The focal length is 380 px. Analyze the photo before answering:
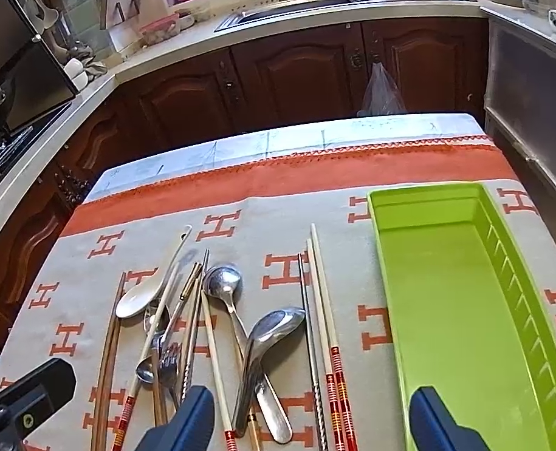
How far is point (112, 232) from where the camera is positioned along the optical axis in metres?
0.489

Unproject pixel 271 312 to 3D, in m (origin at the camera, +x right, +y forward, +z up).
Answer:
(-0.005, 0.306, -0.073)

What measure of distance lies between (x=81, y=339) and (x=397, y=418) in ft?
1.086

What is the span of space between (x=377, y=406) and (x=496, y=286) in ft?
0.493

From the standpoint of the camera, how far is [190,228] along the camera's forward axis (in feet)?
1.437

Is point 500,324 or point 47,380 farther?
point 500,324

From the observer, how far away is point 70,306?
0.400 m

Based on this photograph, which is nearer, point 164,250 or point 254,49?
point 164,250

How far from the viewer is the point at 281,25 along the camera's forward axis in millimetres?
900

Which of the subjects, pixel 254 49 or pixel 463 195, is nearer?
pixel 463 195

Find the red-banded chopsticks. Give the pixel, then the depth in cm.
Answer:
(335, 405), 24.1 cm

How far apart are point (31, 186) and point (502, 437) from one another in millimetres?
808

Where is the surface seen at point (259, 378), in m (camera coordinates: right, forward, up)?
(-0.016, 0.267, -0.116)

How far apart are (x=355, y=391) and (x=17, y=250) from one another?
631 mm

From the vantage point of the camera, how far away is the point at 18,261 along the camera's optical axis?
0.564 metres

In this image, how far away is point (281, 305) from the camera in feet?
1.065

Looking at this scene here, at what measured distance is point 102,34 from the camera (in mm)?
1034

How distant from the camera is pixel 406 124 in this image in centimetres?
52.8
